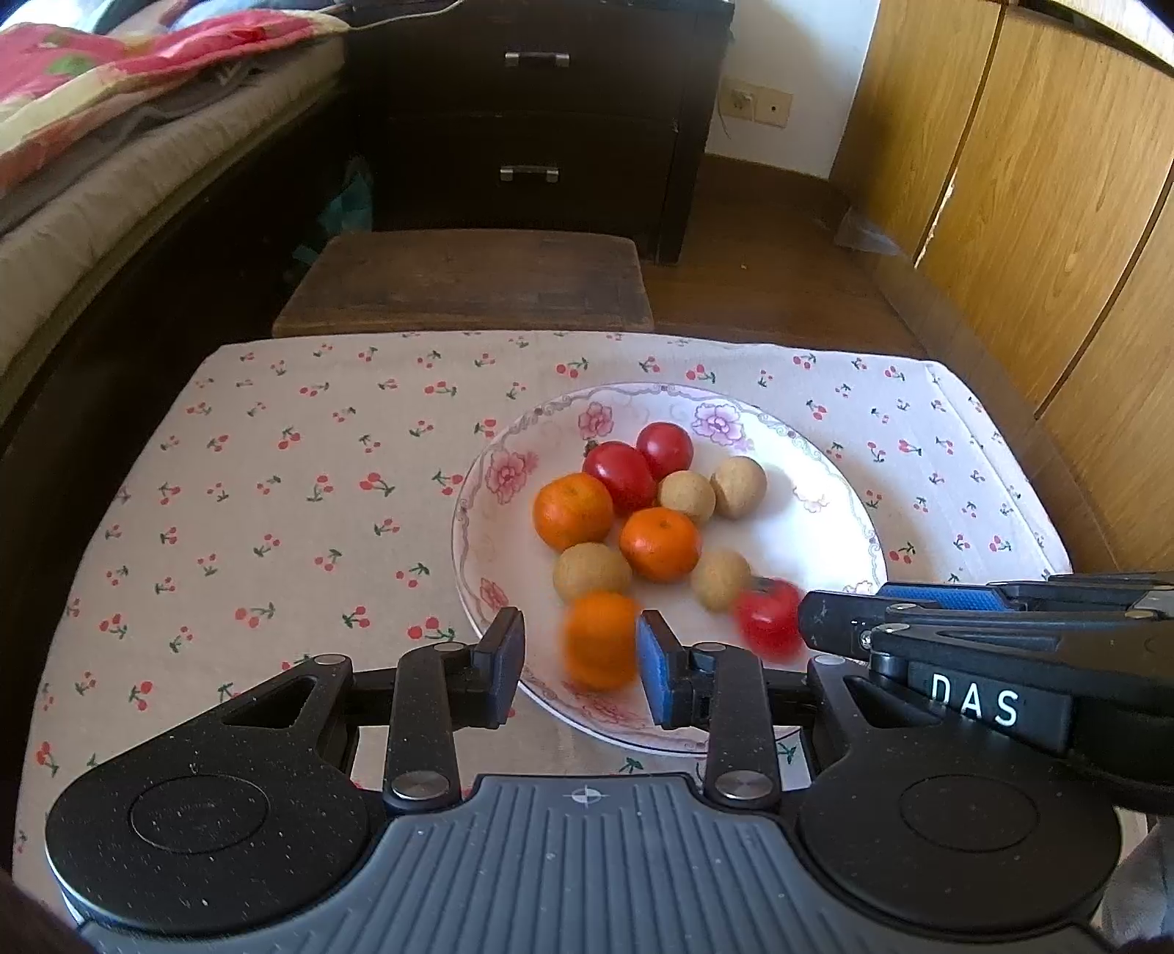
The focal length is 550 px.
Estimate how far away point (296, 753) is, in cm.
6.2
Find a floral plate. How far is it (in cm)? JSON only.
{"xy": [813, 534], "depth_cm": 24.7}
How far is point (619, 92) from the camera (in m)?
0.667
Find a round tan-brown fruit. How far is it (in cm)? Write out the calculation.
Location: (585, 568)
Edges: (553, 577), (627, 562)
Span in the image = √((627 − 553)² + (577 − 562)²) = 76 px
Real span ≈ 3.0 cm
Depth = focal length × real span / span in the image = 550 × 3.0 / 76 = 21.7 cm
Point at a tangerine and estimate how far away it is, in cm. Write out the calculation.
Location: (658, 538)
Edges: (619, 544), (700, 544)
Span in the image = 700 − 619 = 81 px
Real span ≈ 3.4 cm
Depth = focal length × real span / span in the image = 550 × 3.4 / 81 = 23.1 cm
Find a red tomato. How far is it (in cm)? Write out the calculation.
Location: (666, 445)
Edges: (653, 423), (677, 471)
Span in the image = √((677 − 653)² + (471 − 423)²) = 54 px
Real span ≈ 2.6 cm
Depth = focal length × real span / span in the image = 550 × 2.6 / 54 = 26.5 cm
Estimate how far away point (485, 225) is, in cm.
83.4
